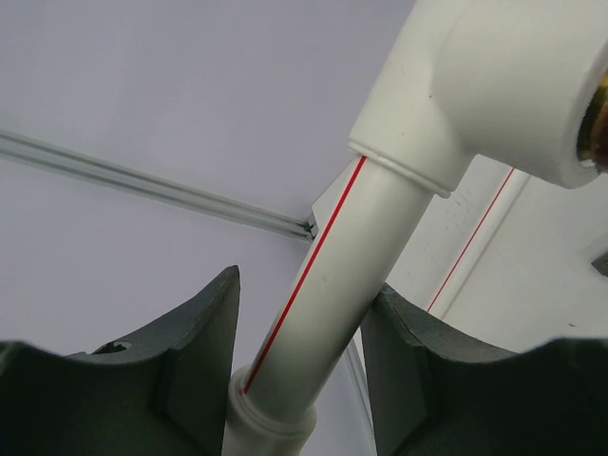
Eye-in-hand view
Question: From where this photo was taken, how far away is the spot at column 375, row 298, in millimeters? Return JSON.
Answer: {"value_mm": 110}

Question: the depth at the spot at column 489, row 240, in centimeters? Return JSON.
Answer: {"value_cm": 45.5}

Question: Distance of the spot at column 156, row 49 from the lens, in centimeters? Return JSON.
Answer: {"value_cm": 47.6}

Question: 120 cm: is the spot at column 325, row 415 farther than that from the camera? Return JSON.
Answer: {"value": false}

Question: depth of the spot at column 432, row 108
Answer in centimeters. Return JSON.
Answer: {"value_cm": 9.1}

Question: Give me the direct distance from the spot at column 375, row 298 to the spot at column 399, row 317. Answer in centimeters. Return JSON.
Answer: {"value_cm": 1.6}

